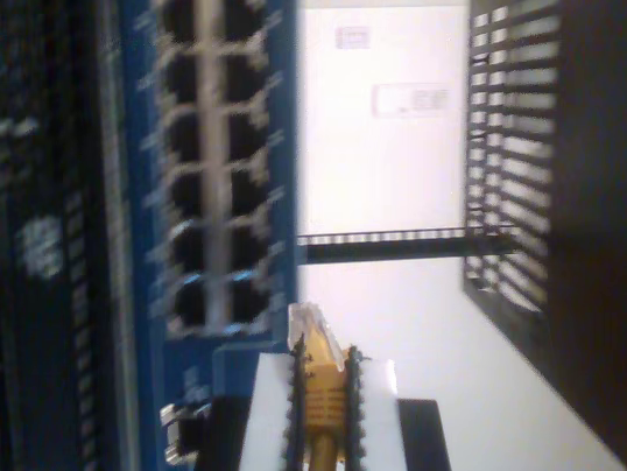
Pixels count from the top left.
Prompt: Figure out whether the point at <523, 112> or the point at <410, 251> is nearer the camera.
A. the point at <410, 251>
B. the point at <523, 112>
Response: B.

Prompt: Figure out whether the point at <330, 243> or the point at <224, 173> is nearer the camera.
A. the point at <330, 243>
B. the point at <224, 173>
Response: B.

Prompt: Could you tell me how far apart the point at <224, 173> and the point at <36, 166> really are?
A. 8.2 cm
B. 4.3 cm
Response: B.

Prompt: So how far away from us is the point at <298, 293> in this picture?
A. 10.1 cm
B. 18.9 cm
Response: B.

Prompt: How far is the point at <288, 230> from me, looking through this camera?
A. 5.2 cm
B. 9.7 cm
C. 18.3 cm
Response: C.

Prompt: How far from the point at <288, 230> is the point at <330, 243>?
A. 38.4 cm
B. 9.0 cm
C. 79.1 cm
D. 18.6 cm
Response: C.

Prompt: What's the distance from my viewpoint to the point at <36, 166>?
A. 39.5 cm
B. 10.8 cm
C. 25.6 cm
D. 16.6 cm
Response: D.

